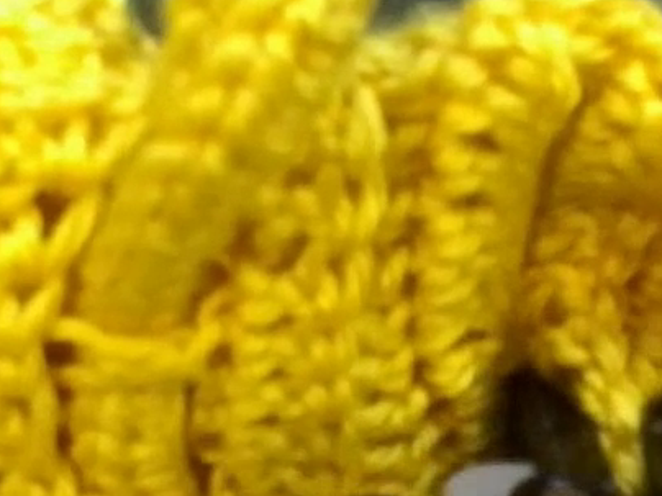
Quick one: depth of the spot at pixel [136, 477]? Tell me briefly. The spot at pixel [136, 477] has a depth from the camera of 148 millimeters.
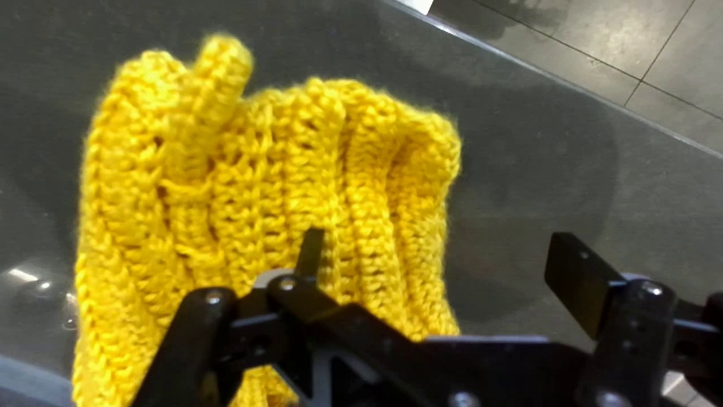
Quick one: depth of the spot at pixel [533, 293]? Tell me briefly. The spot at pixel [533, 293] has a depth from the camera of 209 millimeters.
